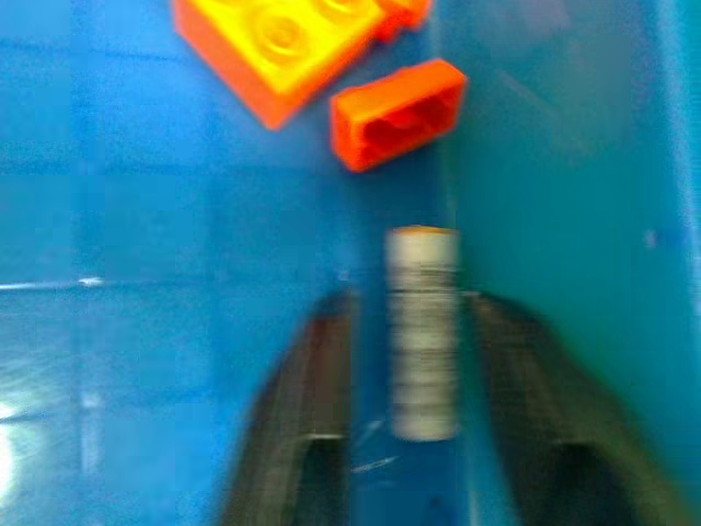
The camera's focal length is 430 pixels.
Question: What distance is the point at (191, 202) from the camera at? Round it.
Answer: Somewhere near 4 inches.

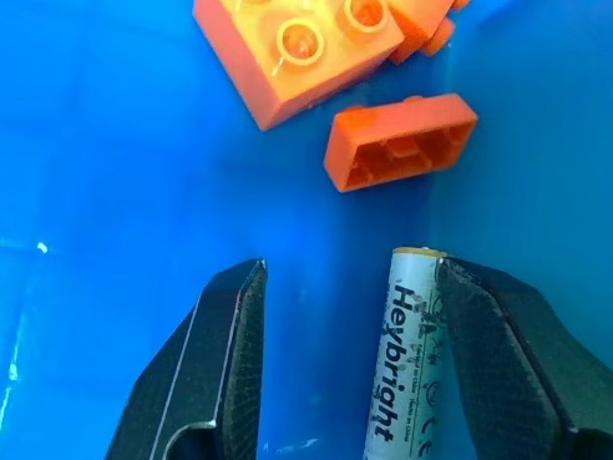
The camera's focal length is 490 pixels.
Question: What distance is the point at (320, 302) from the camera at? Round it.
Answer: Somewhere near 5 inches.

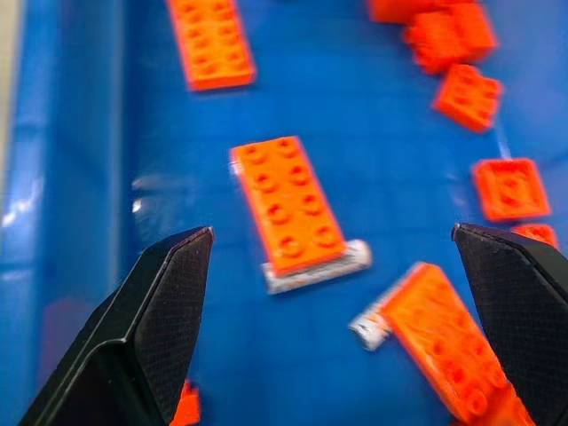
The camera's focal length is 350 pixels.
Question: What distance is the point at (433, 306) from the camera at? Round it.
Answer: Somewhere near 6 inches.

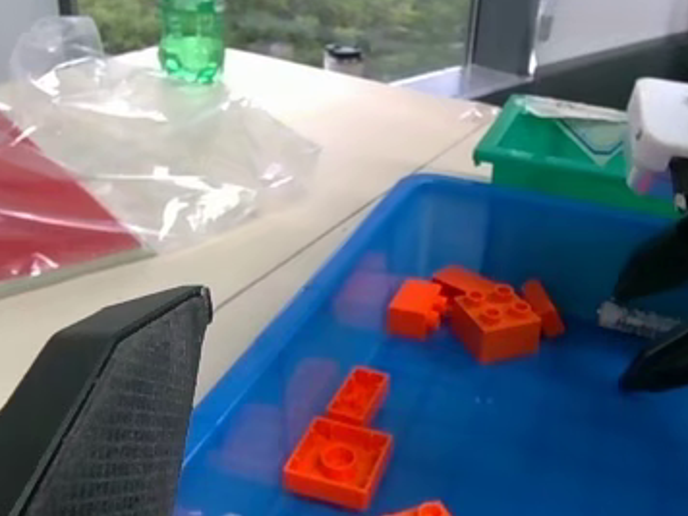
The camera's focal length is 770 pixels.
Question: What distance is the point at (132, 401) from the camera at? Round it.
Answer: Somewhere near 3 inches.

